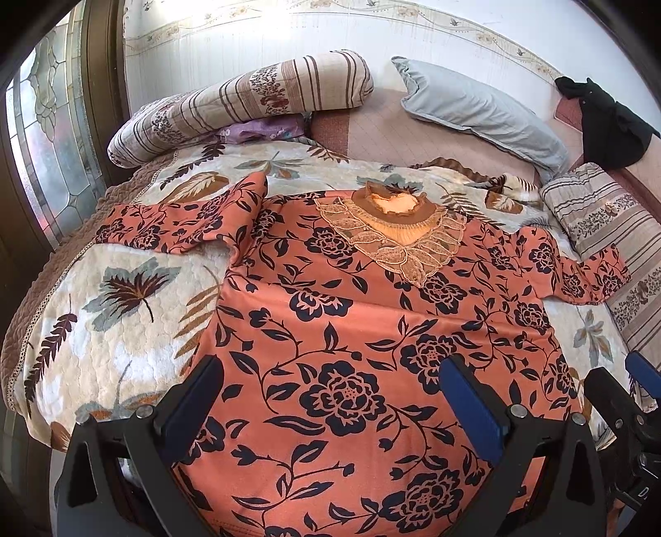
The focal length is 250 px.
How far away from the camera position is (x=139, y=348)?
0.720 ft

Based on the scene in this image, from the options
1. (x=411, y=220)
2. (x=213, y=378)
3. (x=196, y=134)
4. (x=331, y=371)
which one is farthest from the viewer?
(x=196, y=134)

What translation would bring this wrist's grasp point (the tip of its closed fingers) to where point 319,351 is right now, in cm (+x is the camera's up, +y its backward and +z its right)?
(-3.2, -11.3, -0.9)

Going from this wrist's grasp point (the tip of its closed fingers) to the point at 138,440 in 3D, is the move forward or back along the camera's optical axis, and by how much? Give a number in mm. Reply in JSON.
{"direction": "back", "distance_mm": 83}

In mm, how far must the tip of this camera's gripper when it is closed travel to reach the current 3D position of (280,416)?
111

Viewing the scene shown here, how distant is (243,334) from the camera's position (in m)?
0.244

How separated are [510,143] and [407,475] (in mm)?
788

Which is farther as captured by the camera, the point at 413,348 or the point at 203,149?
the point at 203,149

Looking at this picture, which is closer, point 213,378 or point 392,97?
point 213,378

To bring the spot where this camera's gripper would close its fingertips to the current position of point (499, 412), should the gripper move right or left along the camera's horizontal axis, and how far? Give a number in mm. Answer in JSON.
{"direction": "right", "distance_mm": 56}

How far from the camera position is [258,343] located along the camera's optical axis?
0.791ft

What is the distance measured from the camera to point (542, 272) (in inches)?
13.10

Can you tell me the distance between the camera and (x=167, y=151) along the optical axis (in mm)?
537

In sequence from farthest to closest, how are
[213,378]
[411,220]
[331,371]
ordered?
1. [411,220]
2. [331,371]
3. [213,378]

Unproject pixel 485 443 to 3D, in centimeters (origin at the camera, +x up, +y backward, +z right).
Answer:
(-5.3, -6.0, 5.2)

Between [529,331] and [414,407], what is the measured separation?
206 millimetres

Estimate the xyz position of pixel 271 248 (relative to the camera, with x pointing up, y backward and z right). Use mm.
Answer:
(48, -341, -80)

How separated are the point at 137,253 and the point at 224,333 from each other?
0.781 feet

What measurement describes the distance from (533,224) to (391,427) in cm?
63.4

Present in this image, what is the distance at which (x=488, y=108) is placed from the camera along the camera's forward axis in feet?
1.422

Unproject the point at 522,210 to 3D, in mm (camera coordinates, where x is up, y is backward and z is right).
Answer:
(211, -548, 553)

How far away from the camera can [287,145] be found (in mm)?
569

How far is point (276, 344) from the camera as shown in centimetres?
24.3

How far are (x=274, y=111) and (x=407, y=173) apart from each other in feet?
1.175

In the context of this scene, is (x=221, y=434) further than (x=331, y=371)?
No

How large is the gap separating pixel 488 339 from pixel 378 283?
0.160 metres

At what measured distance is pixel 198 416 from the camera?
78 mm
